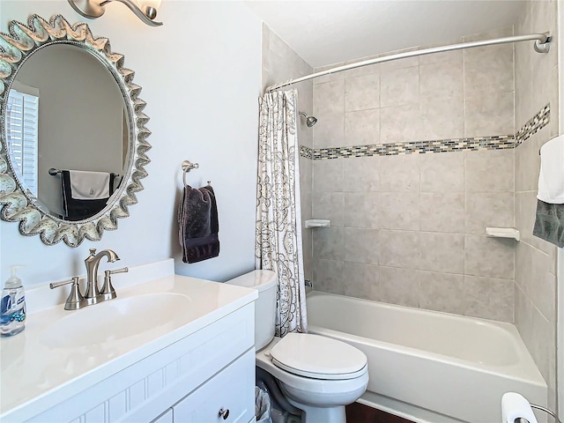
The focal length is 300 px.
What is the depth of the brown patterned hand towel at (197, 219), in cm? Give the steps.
Edges: (187, 184), (191, 263)
Physical span ≈ 36.9 cm
Span in the image = √((191 − 187)² + (263 − 184)²) = 79 px
Depth = focal length × physical span ÷ span in the image = 300 × 36.9 ÷ 79 = 140.1 cm
